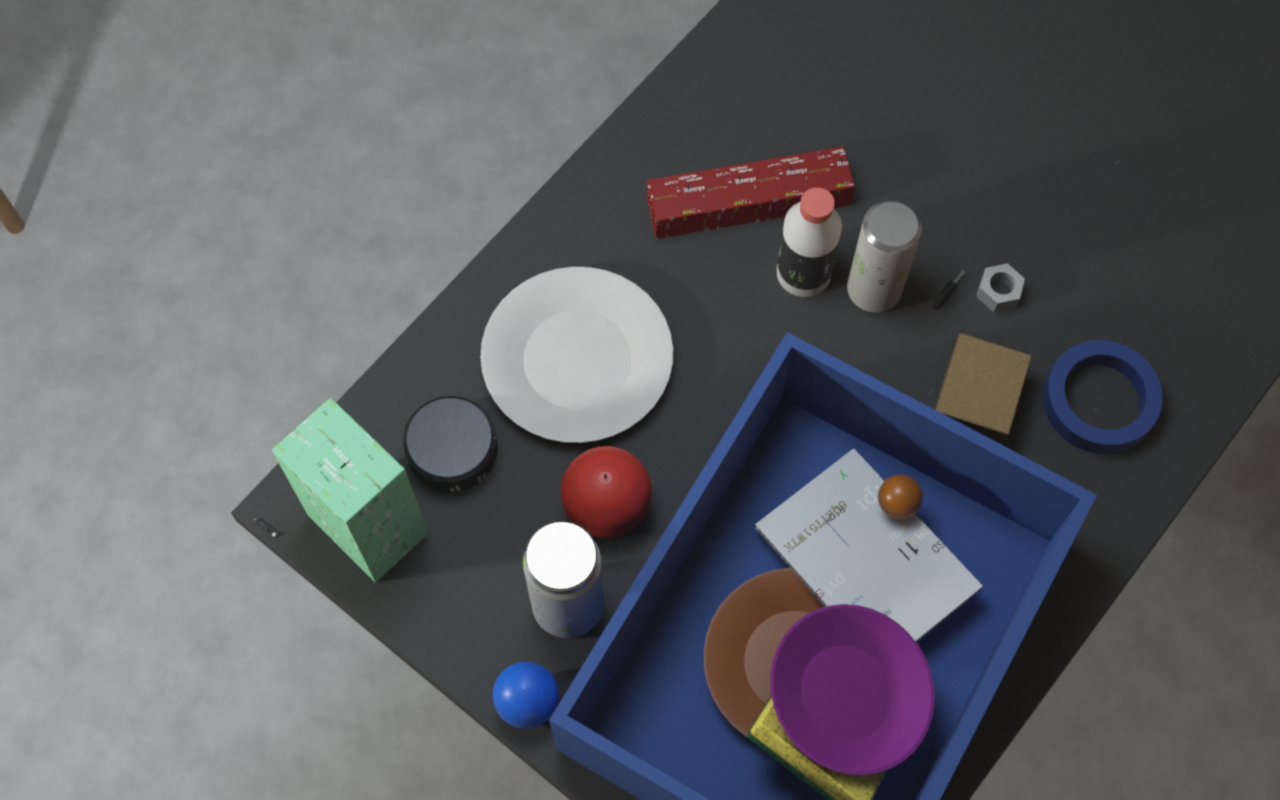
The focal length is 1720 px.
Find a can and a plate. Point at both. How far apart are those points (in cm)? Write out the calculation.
Can: at (883, 255), depth ≈ 154.6 cm
Plate: at (576, 354), depth ≈ 163.7 cm
Gap across the image ≈ 29.3 cm
Depth gap = 163.7 − 154.6 = 9.1 cm
Distance = √(gap across the image² + depth gap²) = √(29.3² + 9.1²) = 30.7 cm
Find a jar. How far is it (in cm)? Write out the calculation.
Location: (564, 579)
Edges: (527, 583), (601, 576)
Span in pixels = √((601 − 527)² + (583 − 576)²) = 74 px
Physical span ≈ 6.2 cm
Depth = focal length × physical span ÷ span in pixels = 1720 × 6.2 ÷ 74 = 144.1 cm
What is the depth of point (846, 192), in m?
1.68
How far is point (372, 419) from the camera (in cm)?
161.6
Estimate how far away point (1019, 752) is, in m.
2.35
